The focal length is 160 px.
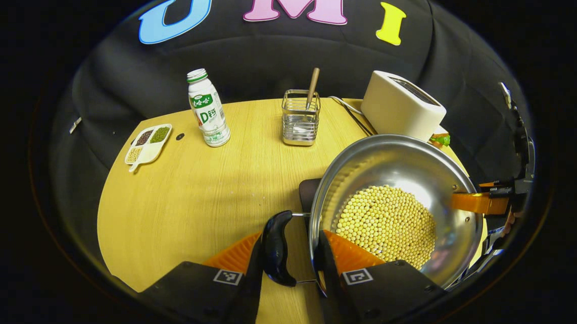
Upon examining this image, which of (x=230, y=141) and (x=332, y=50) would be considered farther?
(x=332, y=50)

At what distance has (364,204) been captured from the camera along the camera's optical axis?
0.211 m

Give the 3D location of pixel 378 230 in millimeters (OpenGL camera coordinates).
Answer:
(127, -111, -183)

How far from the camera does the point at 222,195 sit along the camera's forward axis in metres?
0.282

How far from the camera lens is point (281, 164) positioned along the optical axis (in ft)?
1.073

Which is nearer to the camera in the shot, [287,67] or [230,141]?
[230,141]

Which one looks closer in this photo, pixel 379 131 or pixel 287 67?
pixel 379 131

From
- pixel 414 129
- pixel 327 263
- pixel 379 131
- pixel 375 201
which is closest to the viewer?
pixel 327 263

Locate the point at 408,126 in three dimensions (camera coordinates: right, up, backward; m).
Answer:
(0.252, 0.084, -0.263)

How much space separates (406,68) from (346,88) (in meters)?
0.393

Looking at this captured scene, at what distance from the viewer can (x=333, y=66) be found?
50.4 cm

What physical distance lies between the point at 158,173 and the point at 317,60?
65.1 cm

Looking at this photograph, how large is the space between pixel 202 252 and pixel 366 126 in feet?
1.643

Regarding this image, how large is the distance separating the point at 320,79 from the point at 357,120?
280 mm

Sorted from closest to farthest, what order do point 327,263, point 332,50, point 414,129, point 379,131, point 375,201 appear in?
1. point 327,263
2. point 375,201
3. point 414,129
4. point 379,131
5. point 332,50

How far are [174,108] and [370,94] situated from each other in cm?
72.0

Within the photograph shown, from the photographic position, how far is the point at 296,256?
0.675ft

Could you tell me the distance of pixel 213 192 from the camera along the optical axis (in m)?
0.286

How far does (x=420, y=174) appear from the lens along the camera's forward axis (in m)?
0.213

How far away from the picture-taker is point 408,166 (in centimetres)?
21.7

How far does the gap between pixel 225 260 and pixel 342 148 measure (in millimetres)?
330

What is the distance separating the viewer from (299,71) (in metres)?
0.511

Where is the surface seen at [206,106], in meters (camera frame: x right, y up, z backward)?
(-0.162, 0.124, -0.273)
